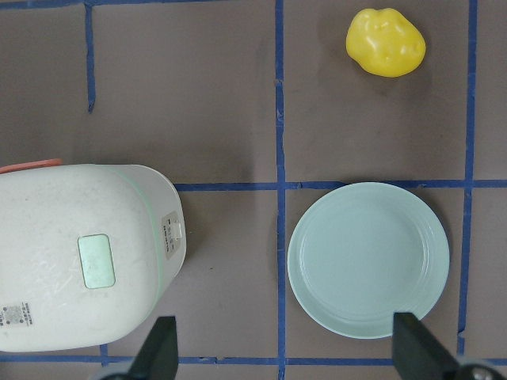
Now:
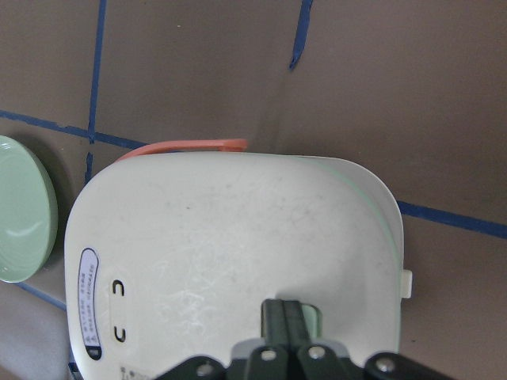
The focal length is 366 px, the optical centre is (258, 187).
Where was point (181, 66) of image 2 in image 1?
[2, 121]
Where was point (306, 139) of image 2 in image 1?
[111, 157]
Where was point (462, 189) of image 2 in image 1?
[211, 168]
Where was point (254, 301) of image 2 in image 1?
[73, 240]
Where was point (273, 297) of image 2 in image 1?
[82, 235]
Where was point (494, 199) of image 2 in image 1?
[228, 169]
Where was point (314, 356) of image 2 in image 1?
on the gripper
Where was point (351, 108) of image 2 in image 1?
[136, 131]
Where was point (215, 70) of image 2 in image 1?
[31, 120]
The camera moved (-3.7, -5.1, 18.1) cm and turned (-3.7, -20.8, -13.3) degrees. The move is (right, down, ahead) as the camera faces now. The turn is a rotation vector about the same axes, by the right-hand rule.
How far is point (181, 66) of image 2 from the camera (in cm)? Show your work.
Same point in image 1: (2, 121)
Lens distortion: small
Corrected for the turn = (2, 121) rotated by (3.7, 20.8, 13.3) degrees = (183, 72)
Parallax in y = 72 - 66 = 6 px, too small to triangulate
Depth ~ 37.9 cm
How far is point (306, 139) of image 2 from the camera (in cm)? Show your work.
Same point in image 1: (111, 157)
Lens distortion: small
Corrected for the turn = (111, 157) rotated by (3.7, 20.8, 13.3) degrees = (262, 120)
Parallax in x = 262 - 306 = -44 px
Pixels from centre = 262 - 258 = 4 px
Depth = (focal length * move right - pixels from centre * move ahead) / parallax = (366 * (-3.7) - 4 * 18.1) / (-44) = (-1354.2 - 72.4) / (-44) = -1426.6 / (-44) = 32.4 cm
